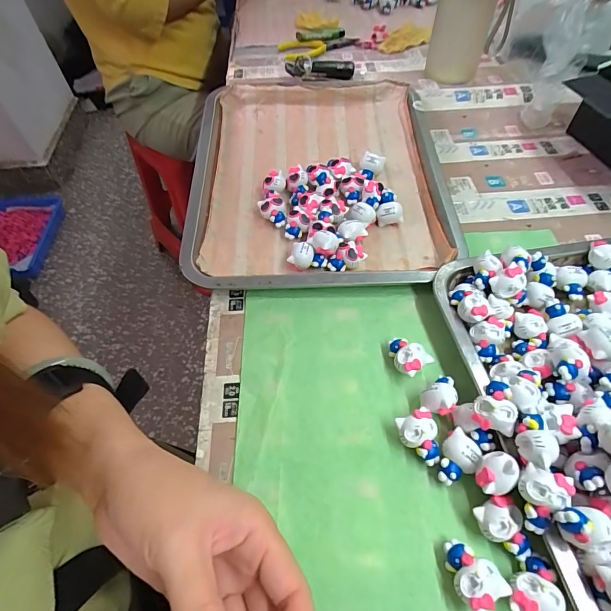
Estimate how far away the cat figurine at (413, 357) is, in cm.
30.2
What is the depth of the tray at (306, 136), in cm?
43.5
